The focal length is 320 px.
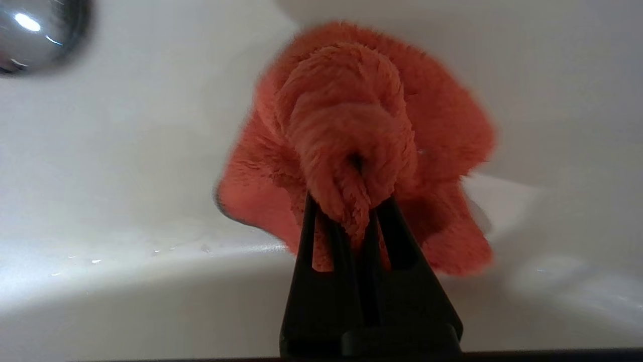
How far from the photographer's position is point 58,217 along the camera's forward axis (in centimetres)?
17.6

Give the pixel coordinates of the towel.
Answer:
(351, 125)

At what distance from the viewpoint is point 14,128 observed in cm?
15.1

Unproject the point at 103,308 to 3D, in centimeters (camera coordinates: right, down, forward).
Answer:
(-14.3, 8.1, 20.9)

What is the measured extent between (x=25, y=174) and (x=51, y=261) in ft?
0.20

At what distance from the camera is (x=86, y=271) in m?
0.20

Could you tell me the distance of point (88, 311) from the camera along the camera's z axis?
0.687 ft

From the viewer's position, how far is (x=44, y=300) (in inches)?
8.00

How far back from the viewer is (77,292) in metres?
0.20

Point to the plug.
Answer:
(35, 30)

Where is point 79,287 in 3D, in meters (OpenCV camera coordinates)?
(-0.152, 0.065, 0.200)

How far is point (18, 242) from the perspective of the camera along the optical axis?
18.4 cm

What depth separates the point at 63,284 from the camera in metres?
0.20
